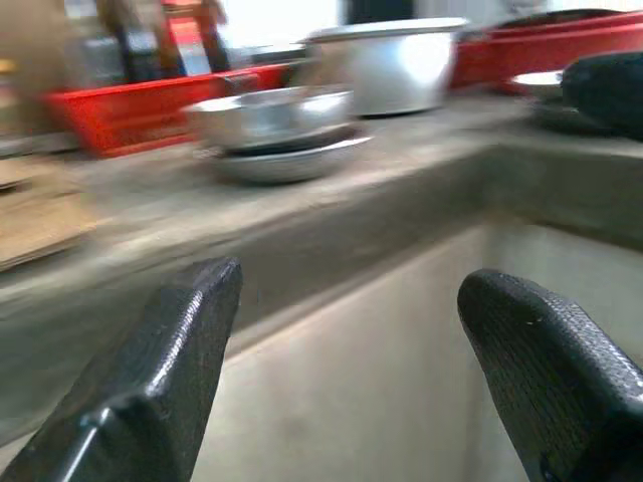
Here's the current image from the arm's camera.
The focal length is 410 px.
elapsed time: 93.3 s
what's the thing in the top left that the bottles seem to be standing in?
it's a red plastic basket.
What's the distance between point <385, 40> and the bowl near <270, 114>?
around 30.4 cm
From this vantage point, how far off is the bowl near <270, 114>?
around 31.2 cm
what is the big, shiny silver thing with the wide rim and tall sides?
a metal pot
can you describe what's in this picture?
a slightly blurry view past two black gripper fingers of a grey sink or basin, with metal cookware and red containers on the counter around it.
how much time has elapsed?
93.3 seconds
Can you tell how far point <559, 187> is from the camera?
around 39.1 cm
Could you figure out which of point <282, 132> and point <425, 247> is farther away?
point <425, 247>
